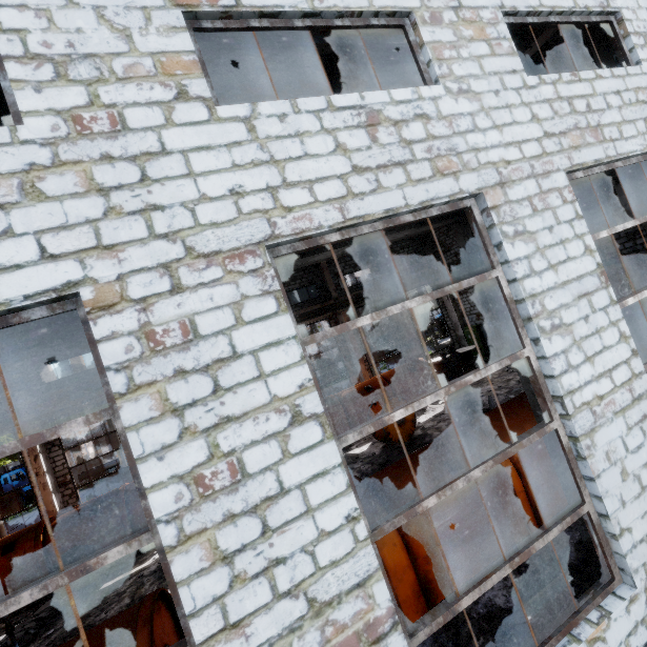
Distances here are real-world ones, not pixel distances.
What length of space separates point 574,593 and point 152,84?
9.34 metres

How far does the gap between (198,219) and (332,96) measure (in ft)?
7.00

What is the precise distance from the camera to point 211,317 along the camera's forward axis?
3.02 meters

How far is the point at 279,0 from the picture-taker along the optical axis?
12.2 ft

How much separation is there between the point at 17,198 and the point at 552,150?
246 inches

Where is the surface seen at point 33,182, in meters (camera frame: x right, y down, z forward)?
(-2.39, -1.16, 2.73)

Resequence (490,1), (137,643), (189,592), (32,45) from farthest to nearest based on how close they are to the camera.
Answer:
(137,643), (490,1), (32,45), (189,592)

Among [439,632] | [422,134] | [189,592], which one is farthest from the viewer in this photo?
[439,632]

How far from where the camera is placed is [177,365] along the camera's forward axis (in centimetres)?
287

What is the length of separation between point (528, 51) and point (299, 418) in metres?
10.1

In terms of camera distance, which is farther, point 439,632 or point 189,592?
point 439,632

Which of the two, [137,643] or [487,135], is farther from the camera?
[137,643]

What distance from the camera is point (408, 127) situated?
4031mm

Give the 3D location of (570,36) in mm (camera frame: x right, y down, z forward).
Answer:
(6069, -7064, 8285)

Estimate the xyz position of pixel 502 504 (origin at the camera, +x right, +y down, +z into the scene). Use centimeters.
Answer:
(369, 374, 704)

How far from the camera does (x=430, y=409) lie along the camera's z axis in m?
17.1

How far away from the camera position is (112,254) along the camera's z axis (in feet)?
9.30

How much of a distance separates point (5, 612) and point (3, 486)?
4331 cm

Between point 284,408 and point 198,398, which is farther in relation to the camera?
point 284,408

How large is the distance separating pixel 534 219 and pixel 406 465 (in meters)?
5.49

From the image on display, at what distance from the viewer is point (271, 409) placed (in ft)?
10.1

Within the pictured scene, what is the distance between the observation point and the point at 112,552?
267 cm

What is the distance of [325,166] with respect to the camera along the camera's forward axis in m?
3.60
